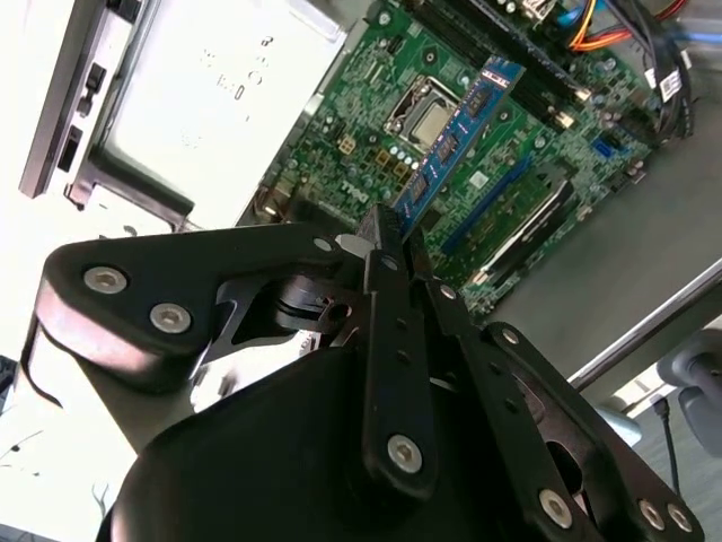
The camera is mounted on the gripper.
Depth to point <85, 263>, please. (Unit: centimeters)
7.6 centimeters
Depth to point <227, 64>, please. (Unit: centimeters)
20.9 centimeters
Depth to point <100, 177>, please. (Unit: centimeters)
22.9 centimeters
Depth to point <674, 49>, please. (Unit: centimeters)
27.1 centimeters
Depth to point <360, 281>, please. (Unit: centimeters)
12.2 centimeters
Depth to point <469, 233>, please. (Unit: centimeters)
38.2 centimeters
